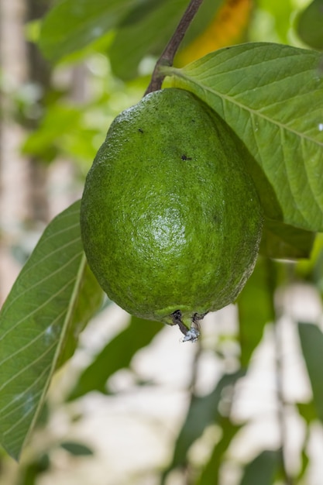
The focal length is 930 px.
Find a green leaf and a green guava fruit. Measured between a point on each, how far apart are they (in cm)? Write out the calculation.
Green leaf: pixel (200, 419), depth ≈ 59.0 cm
Green guava fruit: pixel (171, 211), depth ≈ 31.9 cm
Gap in the image plane ≈ 12.5 cm
Depth gap = 59.0 - 31.9 = 27.1 cm
Total distance = √(gap in the image plane² + depth gap²) = √(12.5² + 27.1²) = 29.8 cm
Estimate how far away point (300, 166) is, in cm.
34.7
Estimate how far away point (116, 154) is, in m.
0.33
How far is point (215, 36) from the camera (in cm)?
55.5
